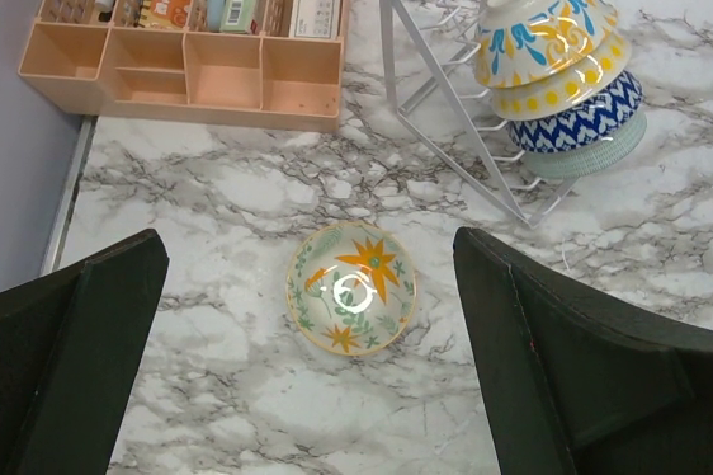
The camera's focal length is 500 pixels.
Q: In which direction, left or right, would the teal bowl at (595,153) travel across the frame if it were brought toward the middle?
A: Left.
Q: Suppose the blue-patterned bowl at (581,117) gets nudged to the right in the picture; would it end up more centred?
A: No.
